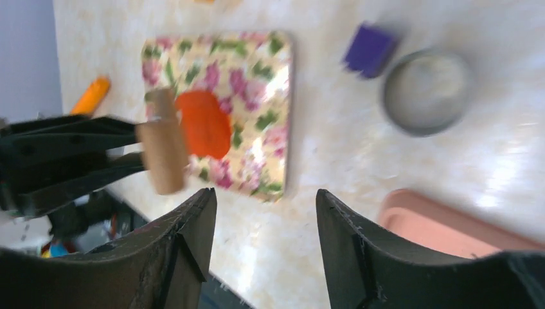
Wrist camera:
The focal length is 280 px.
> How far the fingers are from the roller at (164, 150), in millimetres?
107
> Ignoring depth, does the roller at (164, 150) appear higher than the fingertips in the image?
yes
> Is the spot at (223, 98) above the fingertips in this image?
yes
